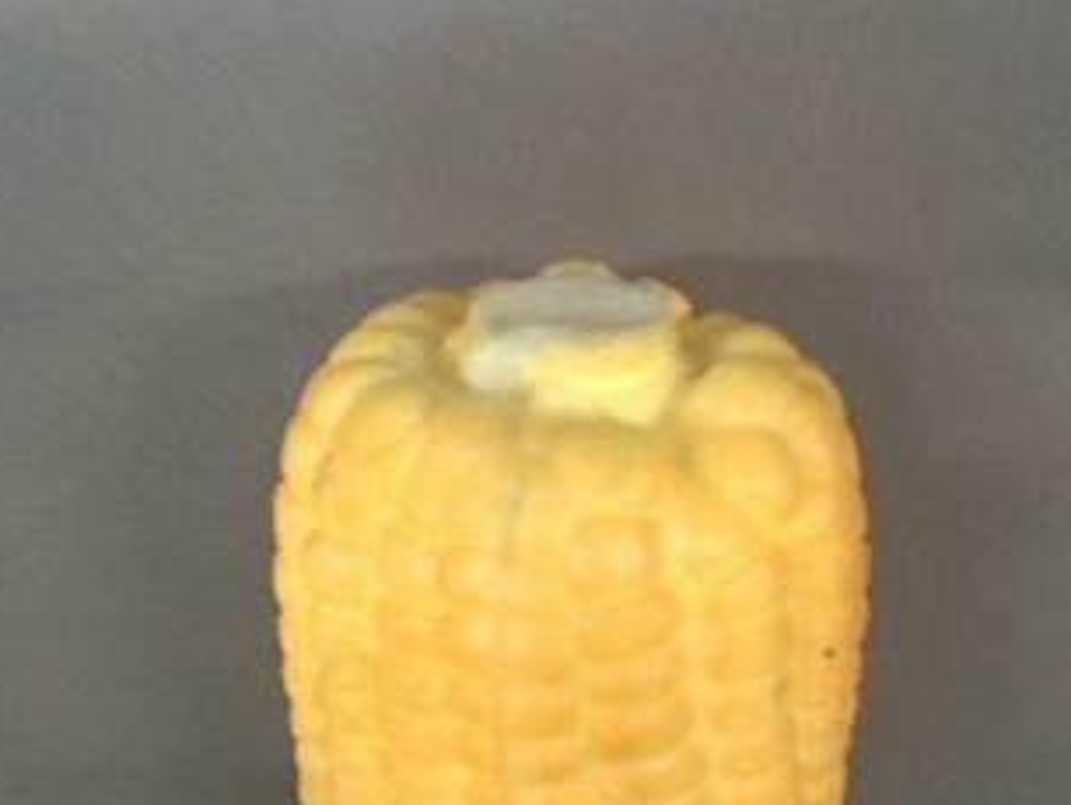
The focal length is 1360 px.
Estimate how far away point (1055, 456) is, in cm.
14.7
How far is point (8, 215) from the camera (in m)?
0.14
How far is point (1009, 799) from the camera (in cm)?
16.4
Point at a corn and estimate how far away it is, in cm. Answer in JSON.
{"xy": [572, 568], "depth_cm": 9.5}
